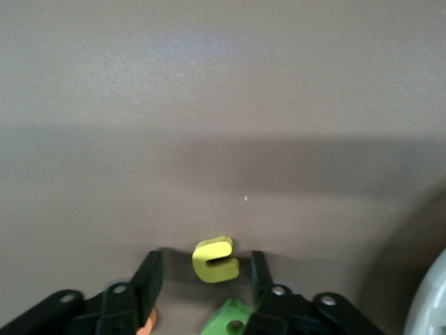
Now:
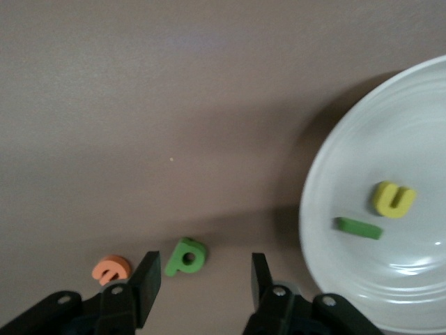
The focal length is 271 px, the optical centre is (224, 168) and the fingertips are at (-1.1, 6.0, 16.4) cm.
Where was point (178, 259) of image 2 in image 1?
[222, 326]
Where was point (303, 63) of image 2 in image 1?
out of view
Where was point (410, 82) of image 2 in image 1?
out of view
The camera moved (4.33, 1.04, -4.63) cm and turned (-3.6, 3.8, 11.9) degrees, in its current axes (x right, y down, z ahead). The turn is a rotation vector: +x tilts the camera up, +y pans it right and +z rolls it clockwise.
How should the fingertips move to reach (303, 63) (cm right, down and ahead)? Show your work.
Same point in image 1: out of view, so can't triangulate
Estimated depth ≈ 17.7 cm
Right of the camera = (x - centre x) * depth / focal length = (303 - 224) * 17.7 / 271 = 5.2 cm
Down from the camera = (y - centre y) * depth / focal length = (63 - 168) * 17.7 / 271 = -6.9 cm
Offset = (right, down, depth) - fingertips = (5.2, -6.9, 17.7) - (-1.1, 6.0, 16.4) = (6.3, -12.9, 1.3) cm
Would closing now pinch that exact spot? no
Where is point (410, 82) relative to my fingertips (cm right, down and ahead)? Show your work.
Same point in image 1: out of view, so can't triangulate
Estimated depth ≈ 16.6 cm
Right of the camera ≈ 11.5 cm
Down from the camera ≈ -5.4 cm
Offset = (right, down, depth) - fingertips = (11.5, -5.4, 16.6) - (-1.1, 6.0, 16.4) = (12.6, -11.4, 0.2) cm
Would closing now pinch that exact spot? no
